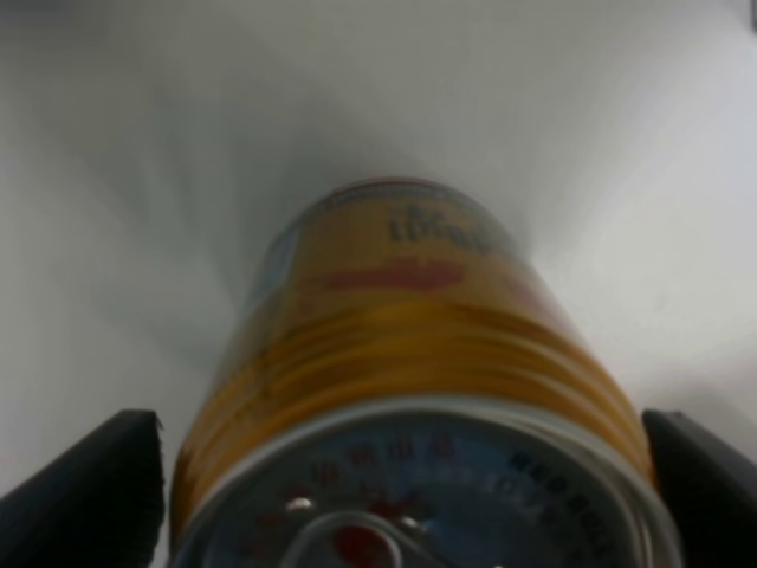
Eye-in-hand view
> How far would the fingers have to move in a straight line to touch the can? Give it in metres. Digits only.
0.041
